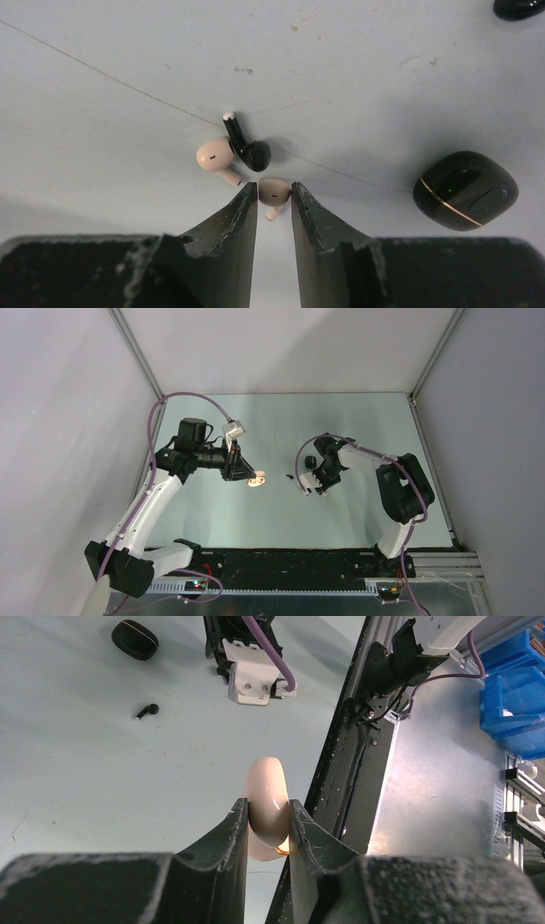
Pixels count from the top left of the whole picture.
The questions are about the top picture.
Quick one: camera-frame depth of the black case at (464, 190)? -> 144 millimetres
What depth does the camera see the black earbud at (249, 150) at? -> 128 millimetres
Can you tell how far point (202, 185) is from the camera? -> 153 millimetres
